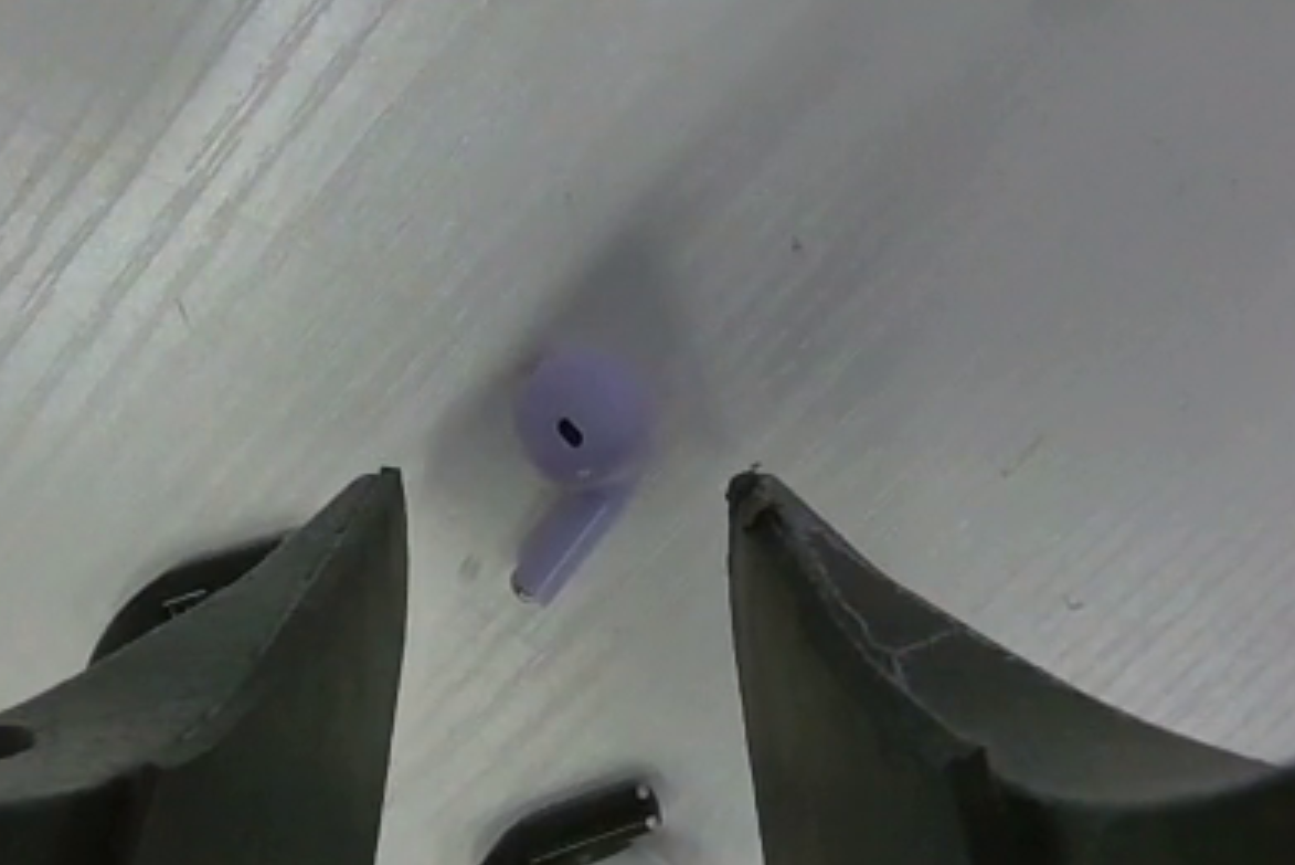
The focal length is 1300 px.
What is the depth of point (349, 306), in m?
0.16
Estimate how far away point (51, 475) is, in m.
0.16
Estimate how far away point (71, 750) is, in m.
0.07
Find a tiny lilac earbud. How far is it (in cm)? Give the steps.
Pixel: (587, 412)
Edges: (584, 349), (584, 555)
Apparent span = 555 - 349 = 206 px
Real span ≈ 2.6 cm
Distance = focal length × real span / apparent span = 1300 × 2.6 / 206 = 16.4 cm
